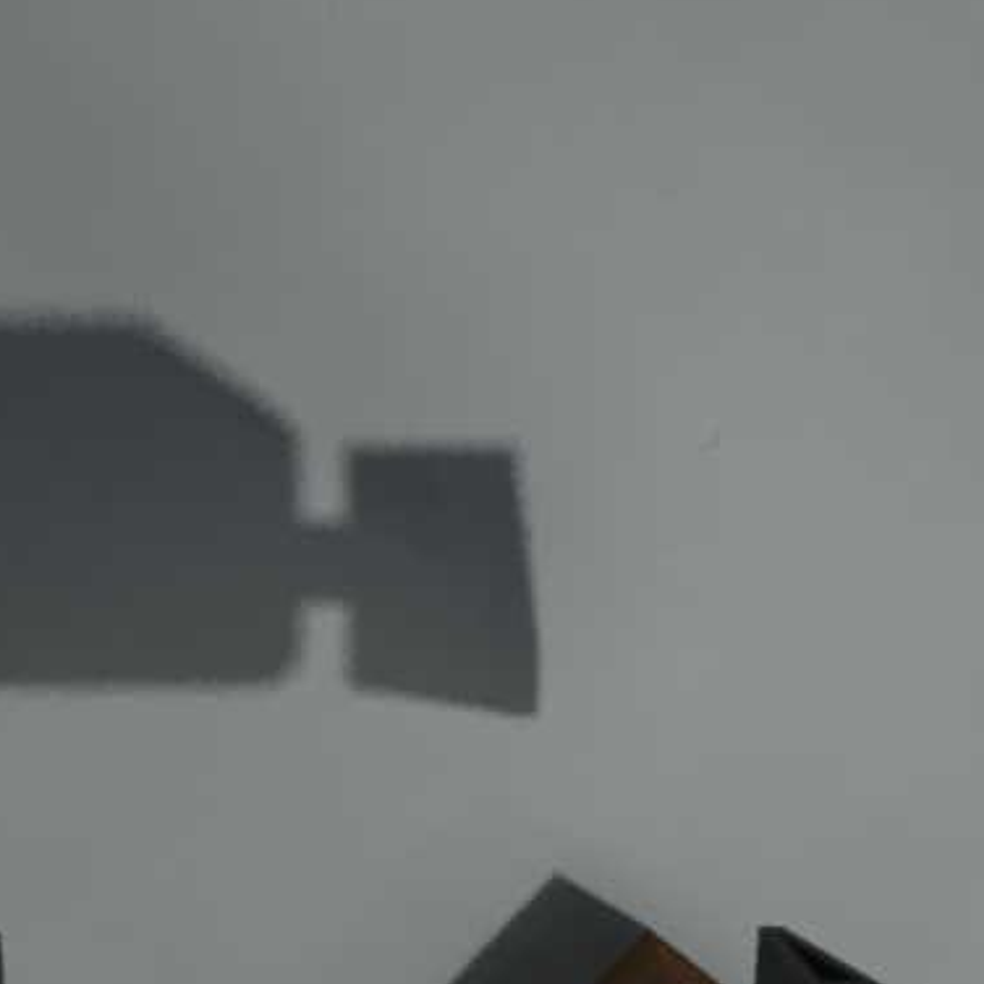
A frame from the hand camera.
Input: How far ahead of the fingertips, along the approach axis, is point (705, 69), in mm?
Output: roughly 51mm
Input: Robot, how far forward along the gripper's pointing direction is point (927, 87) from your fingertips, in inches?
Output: roughly 2.0in
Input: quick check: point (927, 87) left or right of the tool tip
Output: right
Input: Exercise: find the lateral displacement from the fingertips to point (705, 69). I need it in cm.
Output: right: 4.4cm
